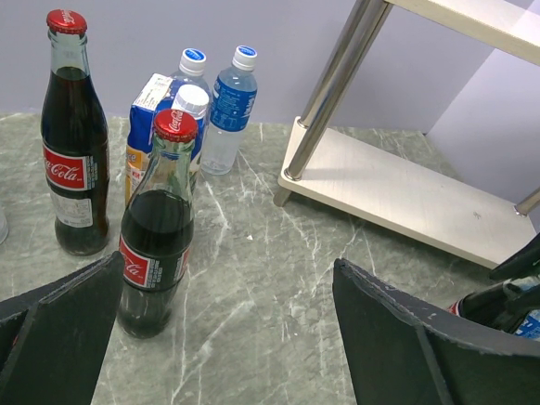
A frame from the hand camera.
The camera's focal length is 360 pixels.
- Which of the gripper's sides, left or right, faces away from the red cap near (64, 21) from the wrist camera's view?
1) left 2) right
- 2)
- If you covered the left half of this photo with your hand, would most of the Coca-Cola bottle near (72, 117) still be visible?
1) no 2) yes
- 1)
